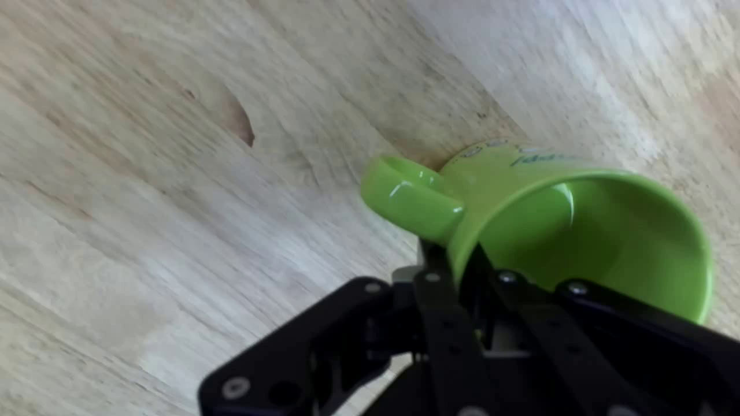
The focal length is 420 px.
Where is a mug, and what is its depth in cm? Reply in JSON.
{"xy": [584, 231], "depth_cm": 21.1}
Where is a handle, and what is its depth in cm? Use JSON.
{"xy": [404, 197], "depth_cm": 15.8}
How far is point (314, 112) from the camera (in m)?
0.212
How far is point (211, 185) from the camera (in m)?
0.224
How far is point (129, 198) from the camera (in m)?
0.225
